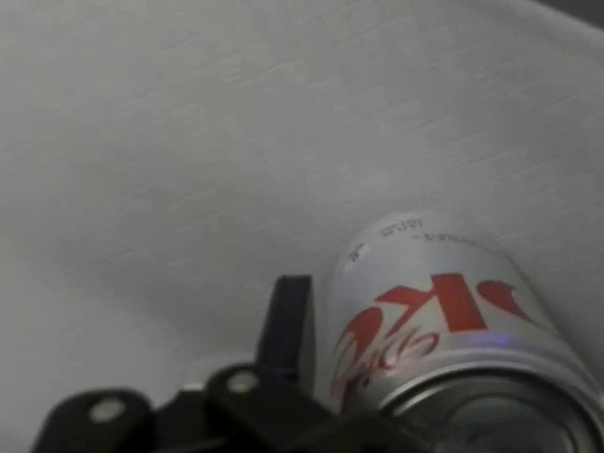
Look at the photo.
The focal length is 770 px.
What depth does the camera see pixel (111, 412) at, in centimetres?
Pixel (111, 412) sits about 10.9 centimetres away.

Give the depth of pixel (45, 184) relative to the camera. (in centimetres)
It's roughly 23.3 centimetres from the lens.

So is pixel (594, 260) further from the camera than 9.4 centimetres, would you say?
Yes.

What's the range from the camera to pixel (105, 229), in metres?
Its depth is about 0.236 metres.

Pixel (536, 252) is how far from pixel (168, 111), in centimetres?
I get 11.9 centimetres.

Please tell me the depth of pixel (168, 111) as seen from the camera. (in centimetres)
22.5 centimetres, roughly.

